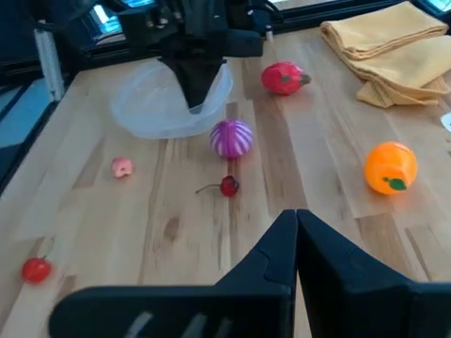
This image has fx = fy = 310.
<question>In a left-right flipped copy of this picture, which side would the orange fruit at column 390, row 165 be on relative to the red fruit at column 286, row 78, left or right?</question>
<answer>Left.</answer>
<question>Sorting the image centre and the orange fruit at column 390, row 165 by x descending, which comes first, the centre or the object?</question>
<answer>The object.</answer>
